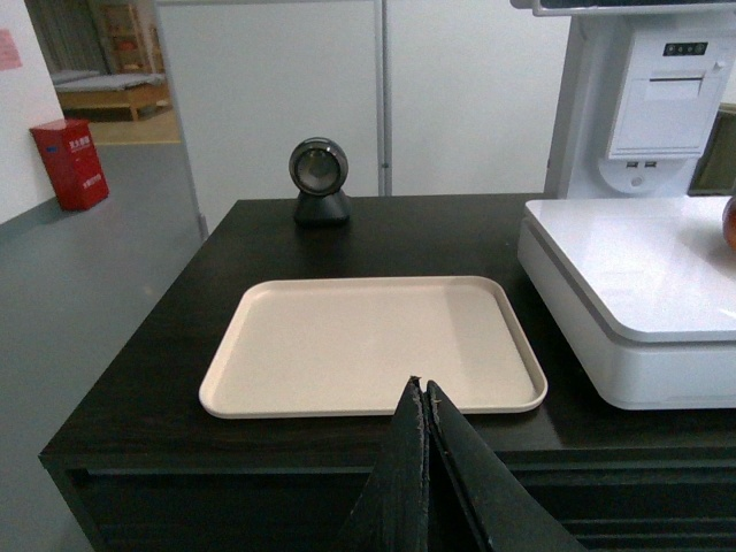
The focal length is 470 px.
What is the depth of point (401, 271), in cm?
61.2
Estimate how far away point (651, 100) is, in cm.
55.8
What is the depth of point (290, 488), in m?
0.369
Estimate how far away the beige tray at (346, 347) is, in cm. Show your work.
Physical span ≈ 30.5 cm
Endpoints: (218, 350), (527, 343)
Span in the image = sqrt((527 - 218)^2 + (350 - 343)^2) = 309 px
Depth = focal length * physical span / span in the image = 470 * 30.5 / 309 = 46.4 cm
